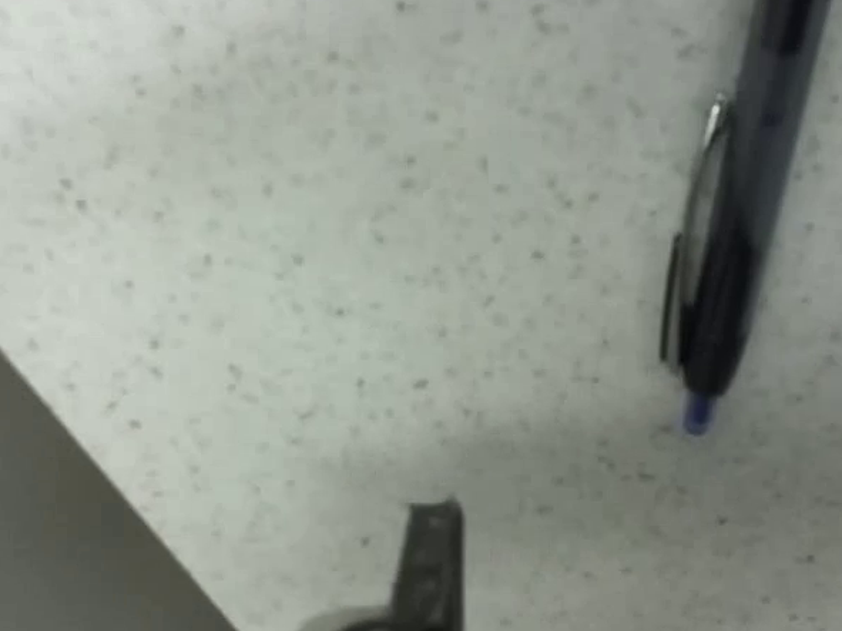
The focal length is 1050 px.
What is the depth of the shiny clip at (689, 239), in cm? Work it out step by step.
Physical size ≈ 4.7 cm
Edge pixels: (665, 363), (717, 97)
Size in pixels = sqrt((717 - 665)^2 + (363 - 97)^2) = 271 px
Depth = focal length * physical size / size in pixels = 1050 * 4.7 / 271 = 18.2 cm
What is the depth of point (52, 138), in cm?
16.6
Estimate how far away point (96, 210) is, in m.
0.173
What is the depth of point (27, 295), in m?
0.183
